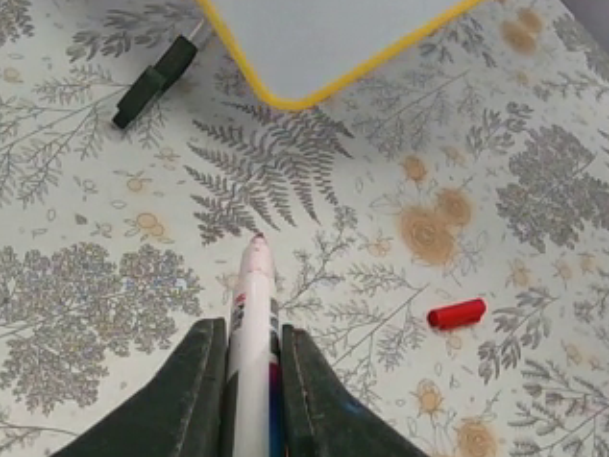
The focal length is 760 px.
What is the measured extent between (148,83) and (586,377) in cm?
34.5

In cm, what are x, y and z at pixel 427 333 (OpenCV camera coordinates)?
(7.6, 6.5, 46.9)

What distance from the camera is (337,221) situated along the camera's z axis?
48.3 centimetres

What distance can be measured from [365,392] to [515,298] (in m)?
0.15

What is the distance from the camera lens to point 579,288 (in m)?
0.56

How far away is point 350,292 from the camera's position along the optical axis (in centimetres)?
45.9

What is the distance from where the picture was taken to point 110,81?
0.46 metres

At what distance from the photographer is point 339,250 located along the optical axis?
0.47 m

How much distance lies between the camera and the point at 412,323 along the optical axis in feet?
1.54

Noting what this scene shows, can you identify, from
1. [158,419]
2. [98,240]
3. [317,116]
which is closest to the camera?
[158,419]

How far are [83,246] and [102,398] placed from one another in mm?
83

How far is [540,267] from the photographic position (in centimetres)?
55.0

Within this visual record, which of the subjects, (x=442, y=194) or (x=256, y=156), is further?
(x=442, y=194)

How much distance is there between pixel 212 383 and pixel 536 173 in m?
0.54

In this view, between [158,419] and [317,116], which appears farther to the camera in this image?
[317,116]

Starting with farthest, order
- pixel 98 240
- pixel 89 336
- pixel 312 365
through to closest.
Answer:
pixel 98 240
pixel 89 336
pixel 312 365

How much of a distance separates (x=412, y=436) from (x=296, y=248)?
0.13 meters

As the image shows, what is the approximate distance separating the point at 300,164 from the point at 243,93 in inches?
2.46

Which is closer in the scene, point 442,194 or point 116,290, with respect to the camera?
point 116,290

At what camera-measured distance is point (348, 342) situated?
439mm

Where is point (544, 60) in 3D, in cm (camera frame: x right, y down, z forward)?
(21.8, -15.2, 70.1)

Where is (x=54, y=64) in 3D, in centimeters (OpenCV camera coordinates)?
(-14.9, -9.8, 44.4)

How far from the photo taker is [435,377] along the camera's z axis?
455mm
